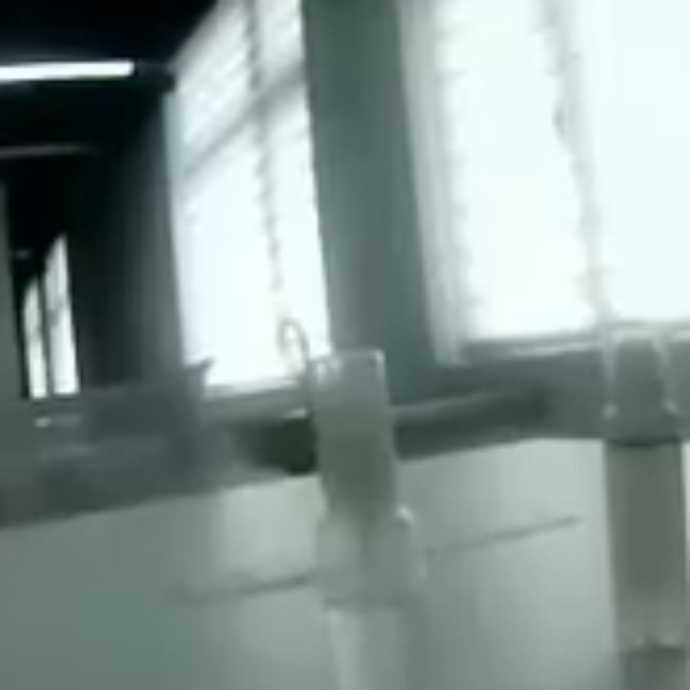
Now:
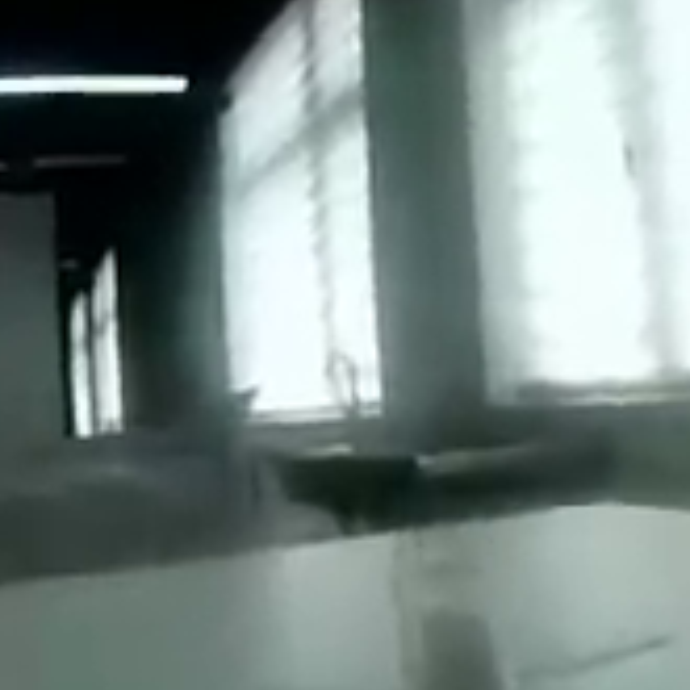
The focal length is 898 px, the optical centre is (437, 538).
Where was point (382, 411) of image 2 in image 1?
[333, 375]
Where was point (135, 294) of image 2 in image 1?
[87, 278]
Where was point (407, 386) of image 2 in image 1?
[355, 348]
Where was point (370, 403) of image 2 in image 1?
[321, 369]
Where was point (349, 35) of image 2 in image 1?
[288, 17]
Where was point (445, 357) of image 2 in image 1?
[389, 319]
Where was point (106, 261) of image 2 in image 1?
[58, 248]
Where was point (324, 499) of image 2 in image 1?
[283, 463]
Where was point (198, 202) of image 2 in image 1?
[145, 185]
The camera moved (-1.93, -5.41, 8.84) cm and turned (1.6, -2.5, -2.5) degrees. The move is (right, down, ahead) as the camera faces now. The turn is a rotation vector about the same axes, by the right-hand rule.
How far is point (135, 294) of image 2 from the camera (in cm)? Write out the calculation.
In image 1: (87, 278)
Lens distortion: too large to triangulate
Depth ≈ 517.9 cm
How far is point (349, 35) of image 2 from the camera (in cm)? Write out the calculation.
In image 1: (288, 17)
Lens distortion: too large to triangulate
Depth ≈ 298.9 cm
